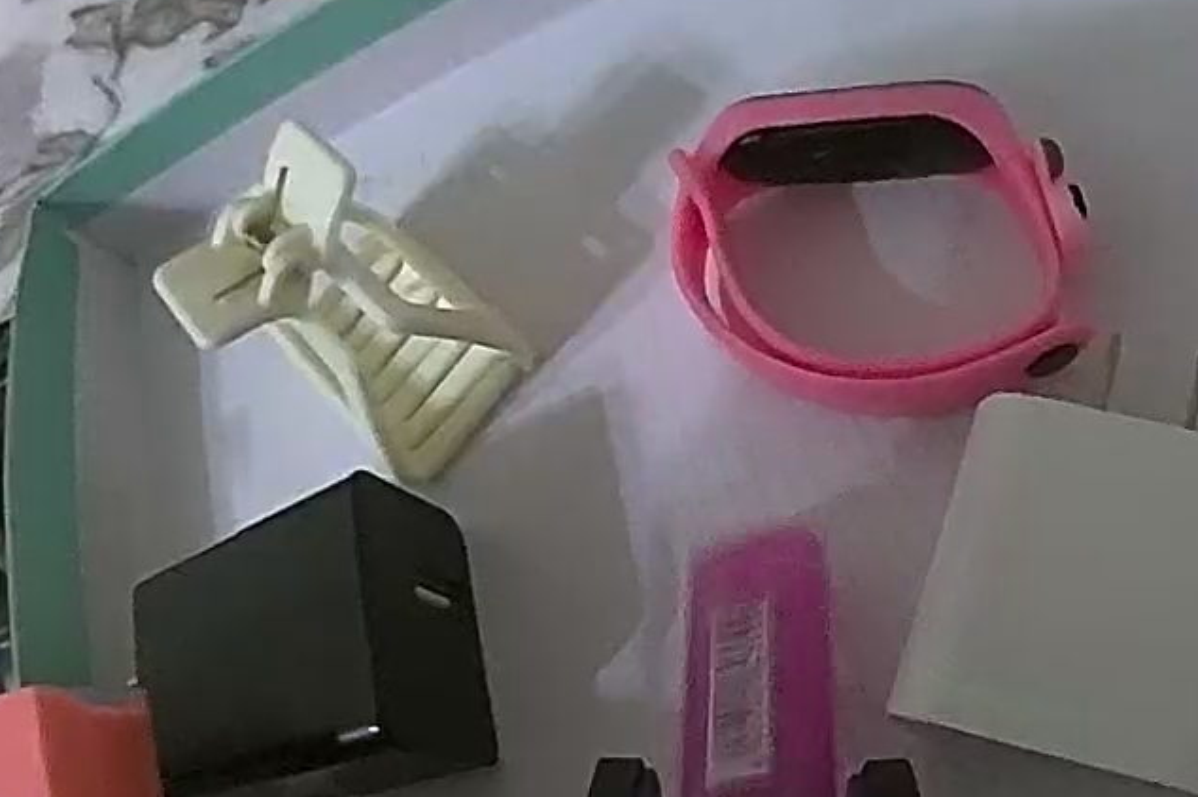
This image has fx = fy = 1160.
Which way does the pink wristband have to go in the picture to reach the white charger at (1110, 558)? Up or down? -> down
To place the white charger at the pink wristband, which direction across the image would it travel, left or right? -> left
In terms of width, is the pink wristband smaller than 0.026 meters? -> no
